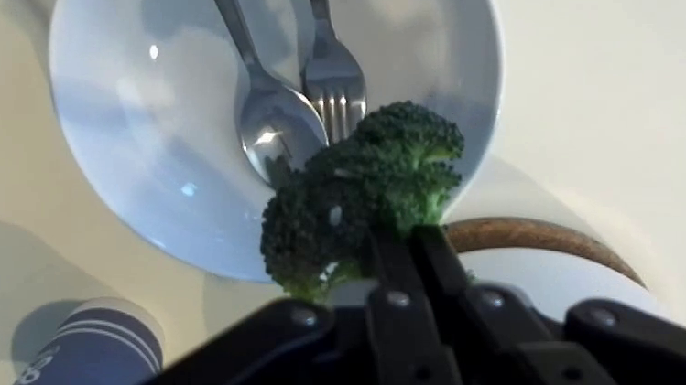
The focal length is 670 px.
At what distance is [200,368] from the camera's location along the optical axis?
0.341 feet

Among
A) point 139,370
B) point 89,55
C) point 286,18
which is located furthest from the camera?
point 139,370

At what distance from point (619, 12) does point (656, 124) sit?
59 mm

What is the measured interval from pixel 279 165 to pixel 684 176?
0.650 feet

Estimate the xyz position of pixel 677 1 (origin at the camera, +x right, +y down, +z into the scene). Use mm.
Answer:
(144, -83, 307)

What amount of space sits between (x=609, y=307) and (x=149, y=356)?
27.6 centimetres

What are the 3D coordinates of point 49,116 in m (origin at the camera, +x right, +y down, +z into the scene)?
(-0.143, -0.037, 0.317)

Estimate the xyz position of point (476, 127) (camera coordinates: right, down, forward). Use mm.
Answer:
(54, -27, 281)

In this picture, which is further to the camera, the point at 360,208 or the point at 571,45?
the point at 571,45

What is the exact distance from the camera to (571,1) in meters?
0.305

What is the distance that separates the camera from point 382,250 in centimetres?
15.3

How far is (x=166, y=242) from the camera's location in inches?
11.49

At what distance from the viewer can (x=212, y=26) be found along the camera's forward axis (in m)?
0.291

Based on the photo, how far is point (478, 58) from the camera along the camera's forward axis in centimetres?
27.5

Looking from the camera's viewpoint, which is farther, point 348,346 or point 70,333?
point 70,333

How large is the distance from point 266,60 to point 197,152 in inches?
2.11

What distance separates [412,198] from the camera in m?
0.162

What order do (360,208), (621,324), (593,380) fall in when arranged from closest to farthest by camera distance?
1. (593,380)
2. (621,324)
3. (360,208)

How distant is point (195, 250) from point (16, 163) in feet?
0.365

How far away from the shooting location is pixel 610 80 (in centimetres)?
32.2

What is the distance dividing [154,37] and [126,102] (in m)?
0.031

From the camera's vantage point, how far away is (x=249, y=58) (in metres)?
0.285
